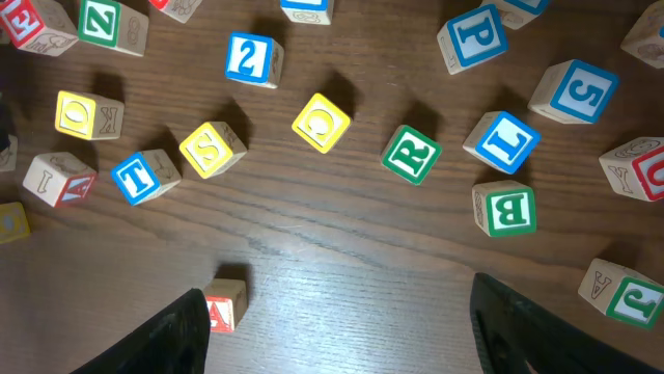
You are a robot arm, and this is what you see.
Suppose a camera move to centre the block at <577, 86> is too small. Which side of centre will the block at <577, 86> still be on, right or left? Right
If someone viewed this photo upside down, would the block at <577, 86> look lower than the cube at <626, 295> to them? Yes
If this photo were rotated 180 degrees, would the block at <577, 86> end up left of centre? Yes
